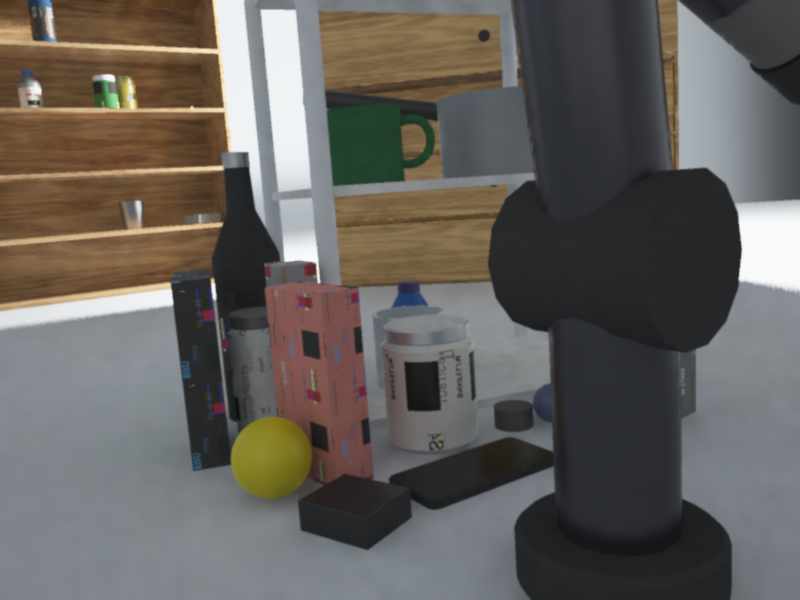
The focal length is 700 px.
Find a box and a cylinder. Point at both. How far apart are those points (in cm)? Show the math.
Box: at (355, 510), depth ≈ 50.0 cm
Cylinder: at (513, 415), depth ≈ 70.3 cm
Difference across the image ≈ 14.9 cm
Depth difference = 70.3 - 50.0 = 20.3 cm
Distance = √(difference across the image² + depth difference²) = √(14.9² + 20.3²) = 25.2 cm
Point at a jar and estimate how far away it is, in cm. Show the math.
Location: (429, 383)
Edge pixels: (425, 315), (435, 453)
Apparent span = √((435 - 425)² + (453 - 315)²) = 138 px
Actual span ≈ 13.3 cm
Distance = focal length · actual span / apparent span = 700 · 13.3 / 138 = 67.5 cm
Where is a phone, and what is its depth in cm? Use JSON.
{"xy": [472, 472], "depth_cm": 59.3}
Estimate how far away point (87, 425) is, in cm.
82.9
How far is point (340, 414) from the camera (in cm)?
58.6
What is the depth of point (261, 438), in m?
0.565
